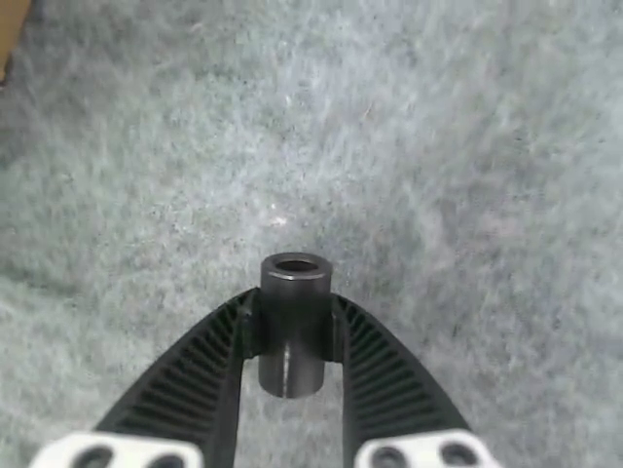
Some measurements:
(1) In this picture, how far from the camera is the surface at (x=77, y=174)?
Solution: Close to 14.3 cm.
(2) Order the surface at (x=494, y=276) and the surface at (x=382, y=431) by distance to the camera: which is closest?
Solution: The surface at (x=382, y=431), it seems.
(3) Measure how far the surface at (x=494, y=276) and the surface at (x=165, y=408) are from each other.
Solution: Estimated: 10.7 cm.
